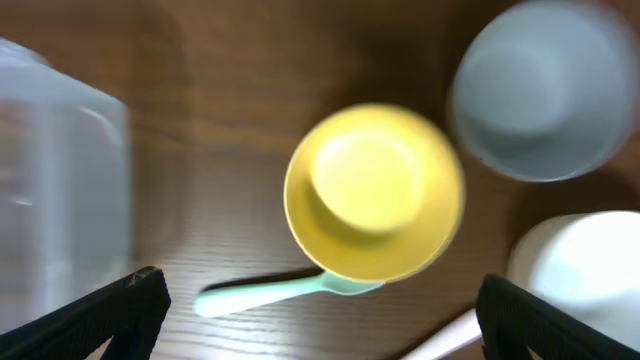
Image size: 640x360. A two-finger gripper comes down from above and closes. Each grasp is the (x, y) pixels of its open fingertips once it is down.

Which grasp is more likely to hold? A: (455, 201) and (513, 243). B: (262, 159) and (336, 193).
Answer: B

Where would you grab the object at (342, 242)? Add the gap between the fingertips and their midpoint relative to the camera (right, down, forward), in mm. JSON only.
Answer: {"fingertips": [[393, 211], [453, 252]], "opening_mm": 56, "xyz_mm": [79, 40, 241]}

